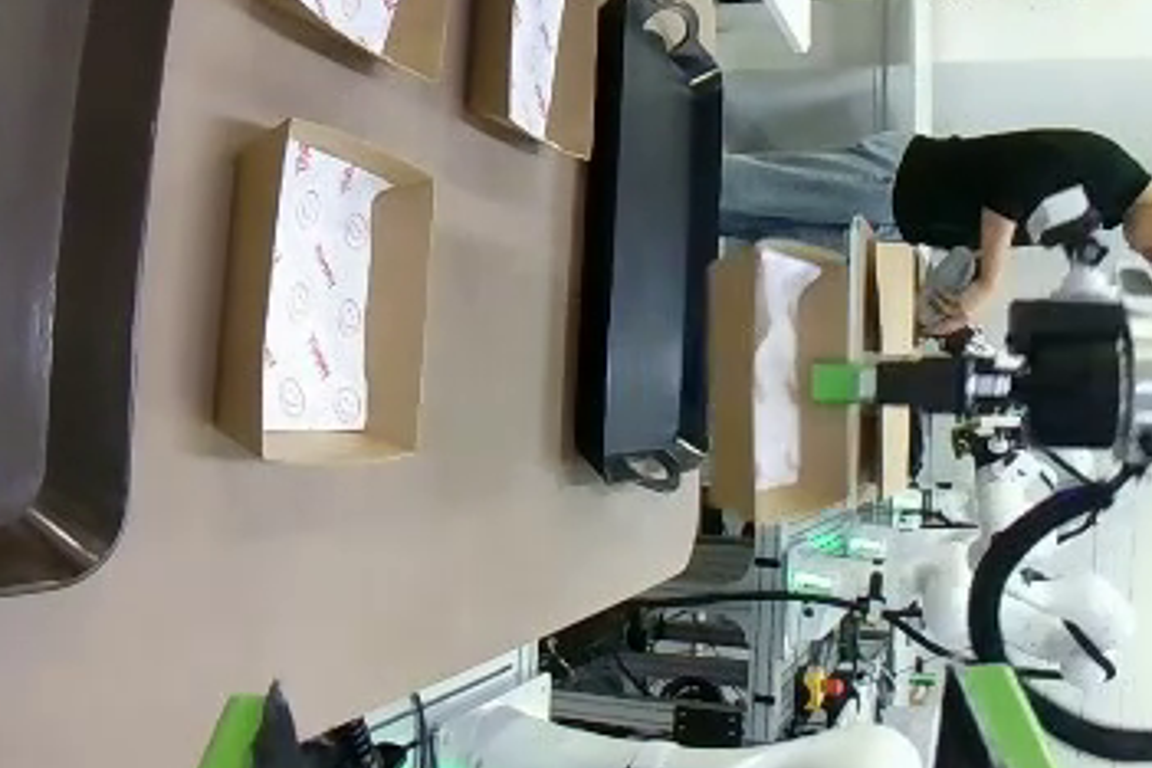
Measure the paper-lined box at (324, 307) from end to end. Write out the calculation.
True size ~ 15.5 cm
Edges: (315, 460), (336, 132)
Size in pixels = sqrt((336 - 315)**2 + (460 - 132)**2) = 329 px
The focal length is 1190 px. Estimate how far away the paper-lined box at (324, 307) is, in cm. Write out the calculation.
Depth = focal length * true size / size in pixels = 1190 * 15.5 / 329 = 56.1 cm
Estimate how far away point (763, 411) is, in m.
0.59
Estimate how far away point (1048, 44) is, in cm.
414.8
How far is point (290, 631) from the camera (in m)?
0.53
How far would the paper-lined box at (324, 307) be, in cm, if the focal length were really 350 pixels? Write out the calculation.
Depth = focal length * true size / size in pixels = 350 * 15.5 / 329 = 16.5 cm
